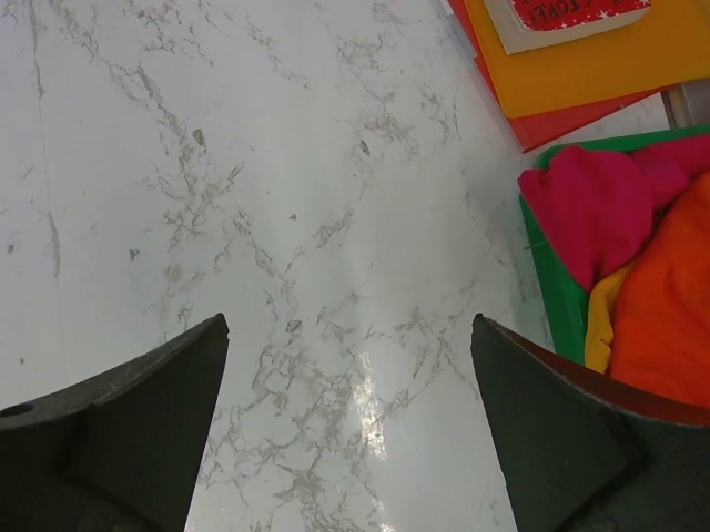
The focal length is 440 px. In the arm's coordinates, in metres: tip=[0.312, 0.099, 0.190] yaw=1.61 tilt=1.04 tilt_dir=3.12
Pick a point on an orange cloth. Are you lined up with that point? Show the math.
Orange cloth: at (661, 320)
Going straight down, the gripper lands at: (327, 335)
Error right in the image: about 0.196 m
Error up in the image: about 0.005 m
Image right, in the arm's axes = (cos(yaw), sin(yaw)) = (cos(1.61), sin(1.61)) = (-0.039, 0.999)
Image up, in the arm's axes = (-sin(yaw), cos(yaw)) = (-0.999, -0.039)
Move = error right * image right + error up * image up = 0.196 * (-0.039, 0.999) + 0.005 * (-0.999, -0.039) = (-0.013, 0.196) m
New position = tip + move = (0.312, 0.099) + (-0.013, 0.196) = (0.299, 0.295) m
Distance to move = sqrt((-0.013)^2 + 0.196^2) = 0.196 m
Lined up (within 0.02 m)? 0.196 >= 0.02, so no
